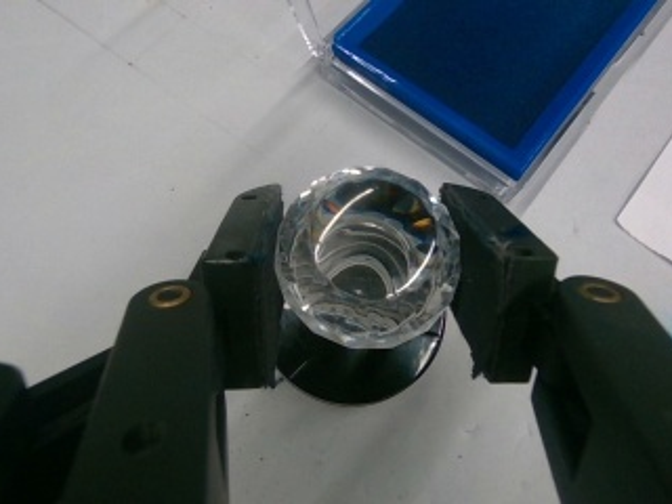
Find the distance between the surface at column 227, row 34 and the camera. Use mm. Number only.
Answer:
183
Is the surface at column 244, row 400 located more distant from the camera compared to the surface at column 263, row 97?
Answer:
no
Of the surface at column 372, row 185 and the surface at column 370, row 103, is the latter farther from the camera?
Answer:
yes
